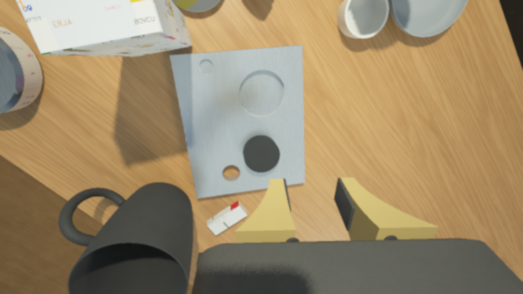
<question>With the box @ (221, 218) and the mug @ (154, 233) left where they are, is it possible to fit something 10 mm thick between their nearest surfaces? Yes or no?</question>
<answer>yes</answer>
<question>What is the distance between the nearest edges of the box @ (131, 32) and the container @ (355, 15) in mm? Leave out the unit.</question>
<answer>166</answer>
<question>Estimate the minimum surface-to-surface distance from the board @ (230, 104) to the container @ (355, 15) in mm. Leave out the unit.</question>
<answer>49</answer>
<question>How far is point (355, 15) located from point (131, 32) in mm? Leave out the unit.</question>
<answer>252</answer>
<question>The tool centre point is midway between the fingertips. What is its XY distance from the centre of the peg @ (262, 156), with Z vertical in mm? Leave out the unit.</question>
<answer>44</answer>
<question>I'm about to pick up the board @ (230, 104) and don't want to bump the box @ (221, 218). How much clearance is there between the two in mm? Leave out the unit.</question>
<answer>20</answer>
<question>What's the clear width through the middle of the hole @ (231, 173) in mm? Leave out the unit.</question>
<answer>23</answer>
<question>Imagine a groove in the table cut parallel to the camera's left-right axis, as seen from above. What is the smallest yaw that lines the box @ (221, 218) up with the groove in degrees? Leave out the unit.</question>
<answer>32</answer>
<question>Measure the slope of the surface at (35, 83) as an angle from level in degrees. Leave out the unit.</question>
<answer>90</answer>
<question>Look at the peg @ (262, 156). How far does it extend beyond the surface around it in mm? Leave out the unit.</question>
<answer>15</answer>
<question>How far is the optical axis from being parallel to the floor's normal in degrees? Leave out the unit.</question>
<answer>21</answer>
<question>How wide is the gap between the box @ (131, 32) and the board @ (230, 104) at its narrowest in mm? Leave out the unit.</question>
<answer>5</answer>
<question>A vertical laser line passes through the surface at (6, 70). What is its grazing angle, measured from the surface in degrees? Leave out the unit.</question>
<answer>90</answer>
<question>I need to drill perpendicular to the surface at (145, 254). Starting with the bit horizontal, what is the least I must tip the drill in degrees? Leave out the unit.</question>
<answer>6</answer>
